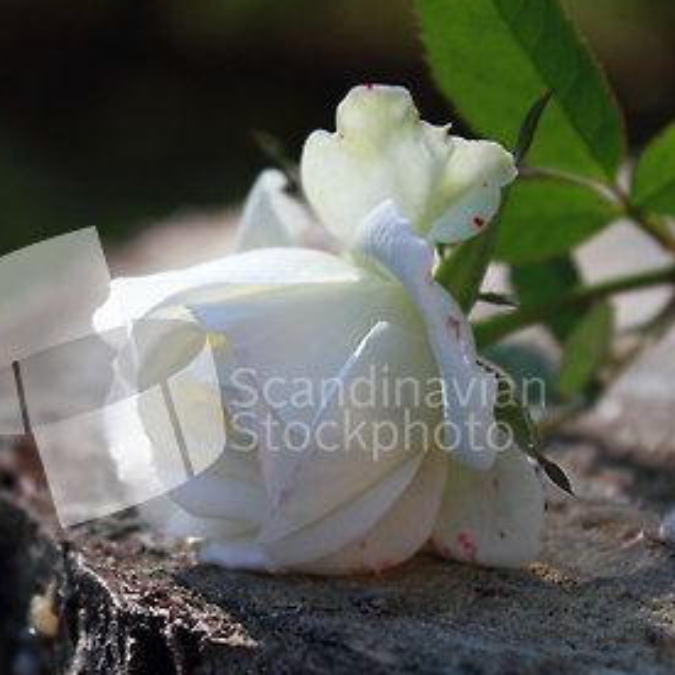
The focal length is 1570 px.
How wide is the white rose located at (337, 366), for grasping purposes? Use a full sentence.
The real width of the white rose located at (337, 366) is roughly 2.7 in.
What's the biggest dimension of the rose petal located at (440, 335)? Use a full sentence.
Lengthwise, the rose petal located at (440, 335) comes in at around 1.5 in.
